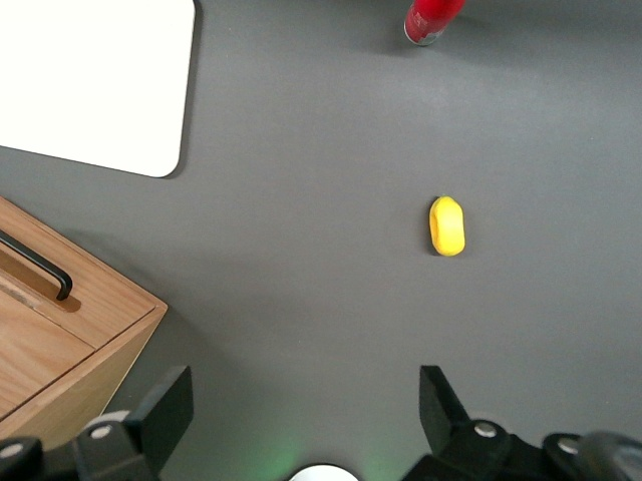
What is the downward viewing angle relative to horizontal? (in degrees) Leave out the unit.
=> 77
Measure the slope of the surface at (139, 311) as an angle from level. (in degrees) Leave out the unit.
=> 89
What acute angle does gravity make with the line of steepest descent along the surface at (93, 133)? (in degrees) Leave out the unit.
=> 89
